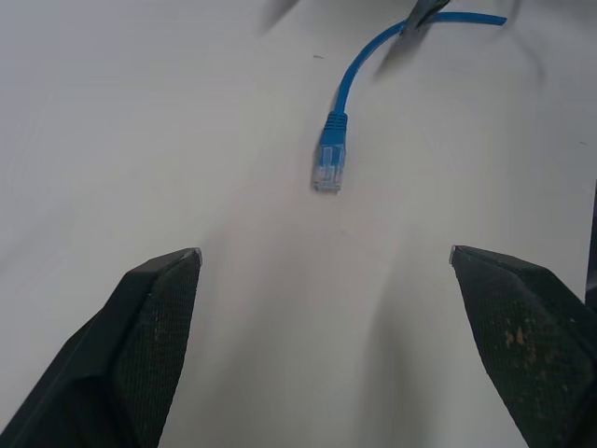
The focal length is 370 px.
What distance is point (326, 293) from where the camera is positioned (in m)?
0.148

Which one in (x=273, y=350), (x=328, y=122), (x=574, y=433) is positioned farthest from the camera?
(x=328, y=122)

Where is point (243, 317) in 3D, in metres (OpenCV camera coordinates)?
(-0.020, 0.033, 0.133)

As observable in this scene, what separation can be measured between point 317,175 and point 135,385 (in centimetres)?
12.6

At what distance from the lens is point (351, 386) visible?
13.1cm

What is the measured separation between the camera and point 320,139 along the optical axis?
177 mm

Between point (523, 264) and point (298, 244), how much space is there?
93 millimetres

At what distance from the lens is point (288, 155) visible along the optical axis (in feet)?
0.580

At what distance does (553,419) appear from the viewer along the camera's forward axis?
6.2cm

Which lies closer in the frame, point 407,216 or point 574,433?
point 574,433

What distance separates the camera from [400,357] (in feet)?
0.455

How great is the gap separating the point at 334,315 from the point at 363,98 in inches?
4.79

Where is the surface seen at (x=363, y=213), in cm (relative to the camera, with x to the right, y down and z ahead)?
(3.0, -0.6, 16.9)

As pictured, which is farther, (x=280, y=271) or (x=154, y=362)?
(x=280, y=271)

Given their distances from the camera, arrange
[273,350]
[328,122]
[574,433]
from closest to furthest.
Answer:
[574,433], [273,350], [328,122]

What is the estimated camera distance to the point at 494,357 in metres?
0.079

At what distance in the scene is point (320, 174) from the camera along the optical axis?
17.1cm

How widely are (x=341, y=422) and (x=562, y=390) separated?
0.265 ft

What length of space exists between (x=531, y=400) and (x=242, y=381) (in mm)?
81

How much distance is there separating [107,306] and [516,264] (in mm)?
82

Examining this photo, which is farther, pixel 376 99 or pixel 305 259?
pixel 376 99

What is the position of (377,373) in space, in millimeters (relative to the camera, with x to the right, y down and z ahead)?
(29, 55, 135)

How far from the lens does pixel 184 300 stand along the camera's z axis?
88mm
